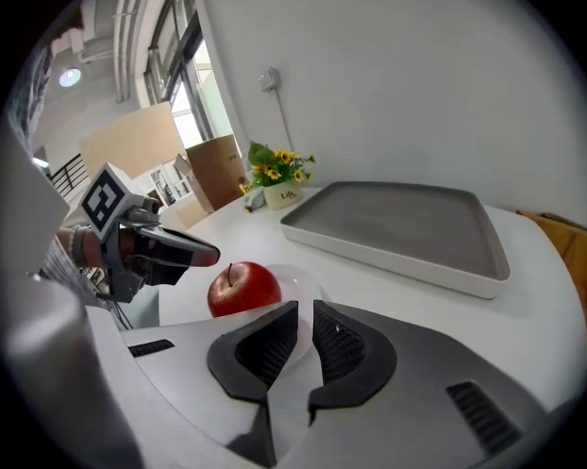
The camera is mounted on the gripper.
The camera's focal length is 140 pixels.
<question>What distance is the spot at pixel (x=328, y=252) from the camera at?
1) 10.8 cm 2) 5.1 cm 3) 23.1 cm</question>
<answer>3</answer>
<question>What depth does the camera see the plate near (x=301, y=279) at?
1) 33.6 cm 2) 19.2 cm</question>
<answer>2</answer>
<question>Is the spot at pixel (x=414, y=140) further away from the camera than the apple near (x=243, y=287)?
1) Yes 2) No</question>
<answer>1</answer>
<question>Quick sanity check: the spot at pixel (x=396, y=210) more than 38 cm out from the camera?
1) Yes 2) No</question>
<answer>2</answer>
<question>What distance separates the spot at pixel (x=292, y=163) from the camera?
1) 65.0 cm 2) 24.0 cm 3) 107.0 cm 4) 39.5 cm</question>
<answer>4</answer>
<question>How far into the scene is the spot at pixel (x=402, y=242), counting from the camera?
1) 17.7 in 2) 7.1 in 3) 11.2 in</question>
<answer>2</answer>
